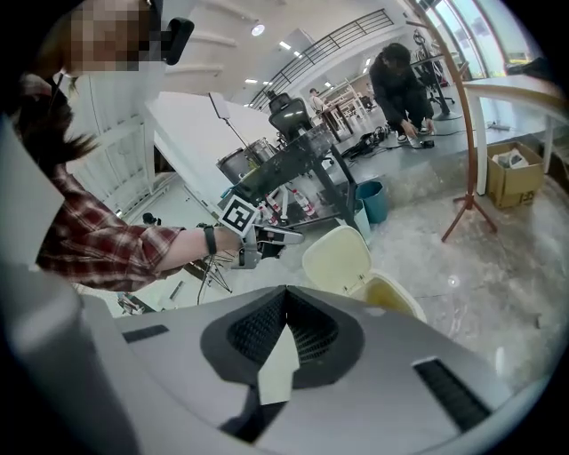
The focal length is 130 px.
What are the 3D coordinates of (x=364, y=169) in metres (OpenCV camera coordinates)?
(0.744, -0.508, 1.148)

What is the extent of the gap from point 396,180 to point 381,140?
916 mm

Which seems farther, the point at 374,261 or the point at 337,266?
the point at 374,261

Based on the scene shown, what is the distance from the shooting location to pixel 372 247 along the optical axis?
0.888 metres

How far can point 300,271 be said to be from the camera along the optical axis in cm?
119.2

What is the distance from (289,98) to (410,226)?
1.938m

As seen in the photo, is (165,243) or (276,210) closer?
(165,243)

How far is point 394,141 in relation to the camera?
114.3cm

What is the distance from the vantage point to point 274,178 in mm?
716

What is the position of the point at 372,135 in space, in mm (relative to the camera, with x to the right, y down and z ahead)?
(1212, -1220, 1514)

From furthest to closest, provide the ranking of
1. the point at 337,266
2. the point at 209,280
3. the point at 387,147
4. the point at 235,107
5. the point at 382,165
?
the point at 235,107 → the point at 209,280 → the point at 387,147 → the point at 382,165 → the point at 337,266

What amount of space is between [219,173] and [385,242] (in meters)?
2.005

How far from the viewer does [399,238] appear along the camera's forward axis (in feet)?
2.572

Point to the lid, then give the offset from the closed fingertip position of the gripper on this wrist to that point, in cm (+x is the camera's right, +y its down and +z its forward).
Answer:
(338, 262), offset (16.0, 6.9, 27.2)

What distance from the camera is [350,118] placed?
11.889 ft

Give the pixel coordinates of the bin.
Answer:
[395, 299]

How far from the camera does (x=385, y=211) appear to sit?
36.79 inches

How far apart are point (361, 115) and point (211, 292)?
6683 mm

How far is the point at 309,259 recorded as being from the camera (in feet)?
1.210
